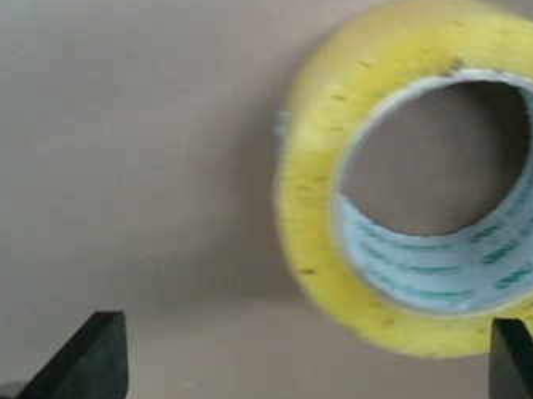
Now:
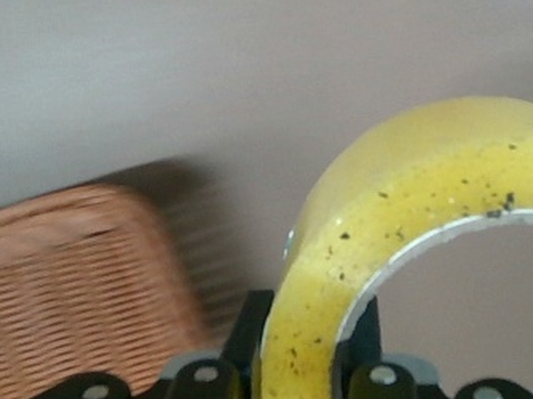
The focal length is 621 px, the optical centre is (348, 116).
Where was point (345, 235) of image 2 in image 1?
moved
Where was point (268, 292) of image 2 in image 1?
on the gripper
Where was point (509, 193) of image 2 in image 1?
moved
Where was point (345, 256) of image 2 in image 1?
moved
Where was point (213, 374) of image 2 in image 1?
on the gripper
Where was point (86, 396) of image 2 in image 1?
on the gripper
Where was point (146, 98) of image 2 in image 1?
out of view
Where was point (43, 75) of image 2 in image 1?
out of view
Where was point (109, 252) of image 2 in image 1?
out of view
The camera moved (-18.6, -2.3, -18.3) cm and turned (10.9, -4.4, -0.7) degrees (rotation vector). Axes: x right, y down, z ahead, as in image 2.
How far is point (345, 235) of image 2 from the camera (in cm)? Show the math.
In image 1: it moved, so can't triangulate
Estimated depth ~ 12.5 cm
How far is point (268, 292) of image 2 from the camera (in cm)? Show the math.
In image 1: it moves with the camera, so can't triangulate
Estimated depth ~ 16.0 cm
